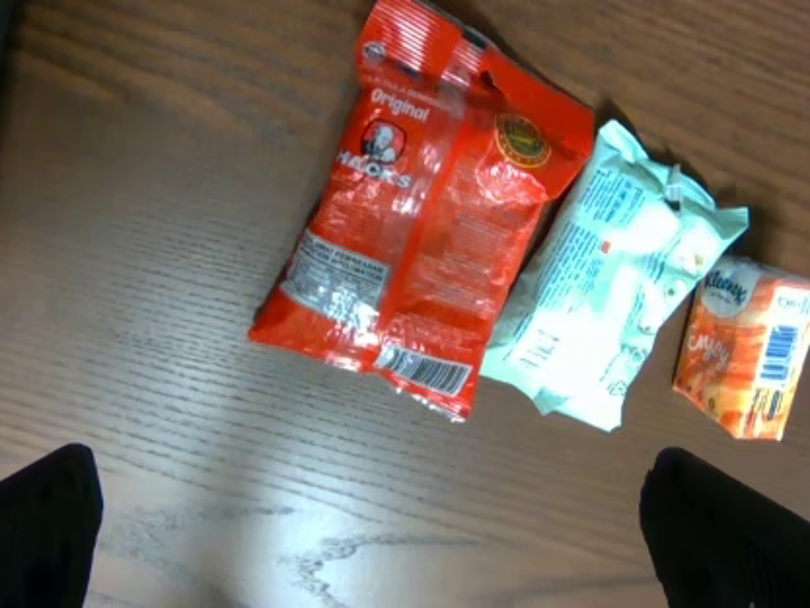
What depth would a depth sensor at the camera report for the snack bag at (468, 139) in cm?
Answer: 25.8
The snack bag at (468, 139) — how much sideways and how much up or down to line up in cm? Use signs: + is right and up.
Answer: 4.2, 0.2
